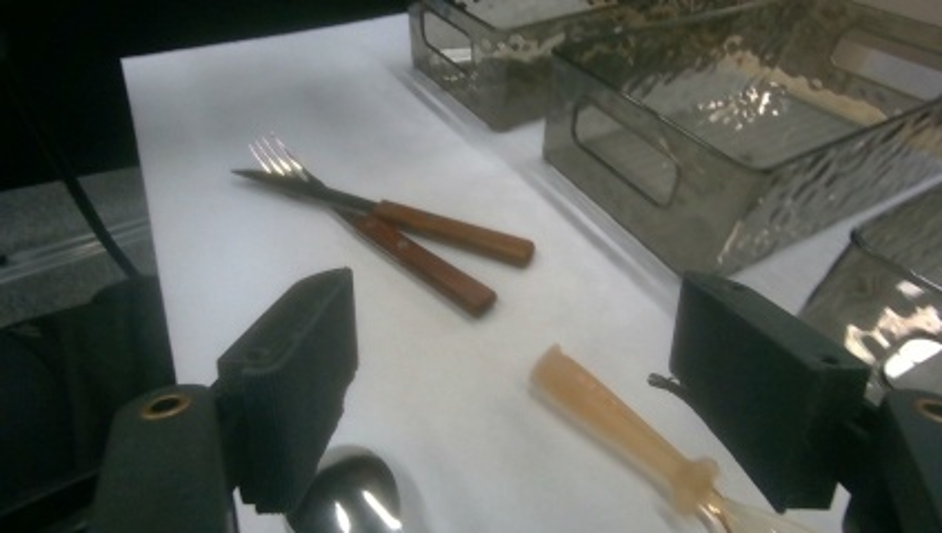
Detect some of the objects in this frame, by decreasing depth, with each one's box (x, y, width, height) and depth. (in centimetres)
1. clear gray plastic bin: [544, 0, 398, 275]; 35.9 cm
2. clear gray plastic bin: [409, 0, 337, 131]; 33.0 cm
3. metal spoon: [531, 346, 280, 187]; 20.1 cm
4. clear gray plastic bin: [800, 184, 142, 220]; 17.1 cm
5. metal spoon: [287, 451, 117, 82]; 17.1 cm

